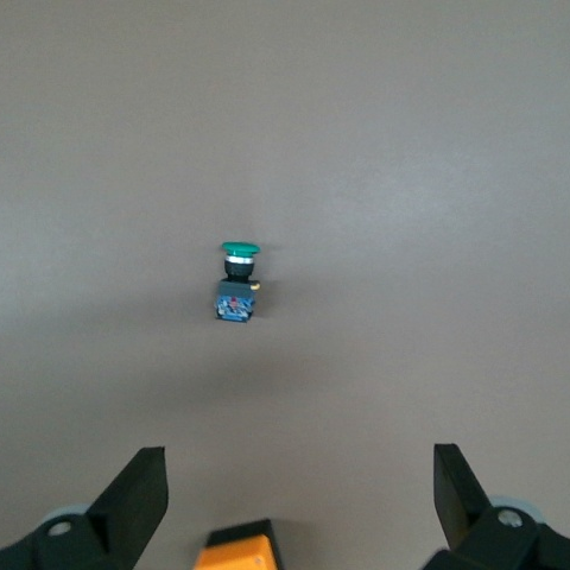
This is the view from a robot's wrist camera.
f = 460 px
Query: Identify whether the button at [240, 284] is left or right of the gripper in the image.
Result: left
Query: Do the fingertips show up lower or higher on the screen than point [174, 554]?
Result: higher
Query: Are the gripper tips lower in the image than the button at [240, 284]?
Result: yes
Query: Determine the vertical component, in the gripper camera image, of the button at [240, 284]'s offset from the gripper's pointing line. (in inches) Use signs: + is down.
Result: -1.1
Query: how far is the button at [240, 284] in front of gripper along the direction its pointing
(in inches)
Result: 12.1
